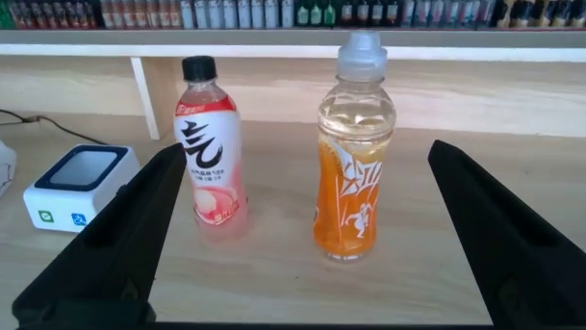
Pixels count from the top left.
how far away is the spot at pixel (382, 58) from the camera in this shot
Approximately 9.5 in.
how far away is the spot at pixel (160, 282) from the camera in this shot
Approximately 12.7 in.
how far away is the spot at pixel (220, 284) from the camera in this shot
Approximately 12.6 in.
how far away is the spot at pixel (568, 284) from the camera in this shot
Approximately 2.7 in.
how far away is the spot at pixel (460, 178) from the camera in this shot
Approximately 4.1 in.
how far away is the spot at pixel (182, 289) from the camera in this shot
Approximately 12.4 in.
